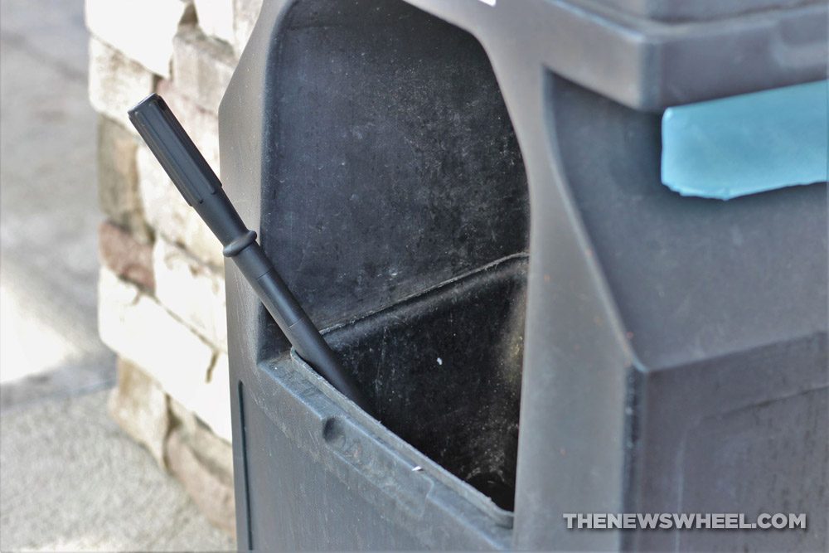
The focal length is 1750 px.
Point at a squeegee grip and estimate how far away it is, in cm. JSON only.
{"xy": [235, 238], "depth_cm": 136.3}
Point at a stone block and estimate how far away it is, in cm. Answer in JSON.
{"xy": [151, 337], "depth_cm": 214.2}
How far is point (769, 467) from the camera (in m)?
1.18
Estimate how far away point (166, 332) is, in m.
2.10
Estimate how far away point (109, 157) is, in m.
2.19
